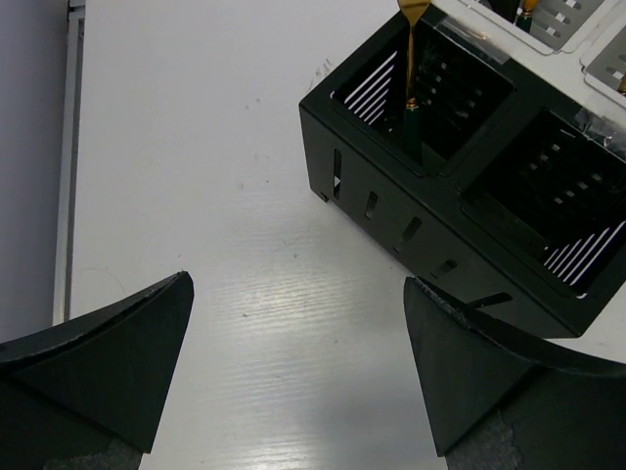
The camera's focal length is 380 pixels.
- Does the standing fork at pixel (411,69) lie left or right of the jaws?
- right
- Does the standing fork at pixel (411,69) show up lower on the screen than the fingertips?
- no
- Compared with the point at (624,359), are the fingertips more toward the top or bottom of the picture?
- top
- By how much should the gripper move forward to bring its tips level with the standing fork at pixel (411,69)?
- 0.164 m
